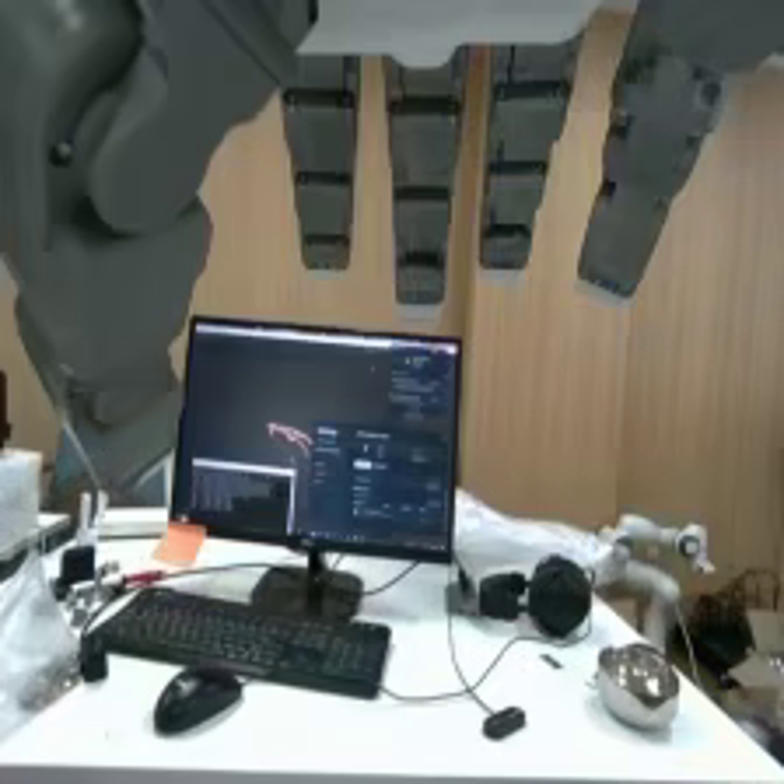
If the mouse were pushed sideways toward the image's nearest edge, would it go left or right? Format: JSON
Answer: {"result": "left"}
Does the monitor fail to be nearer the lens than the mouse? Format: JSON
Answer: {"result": "yes"}
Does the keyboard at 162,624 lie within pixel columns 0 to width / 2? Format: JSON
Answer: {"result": "yes"}
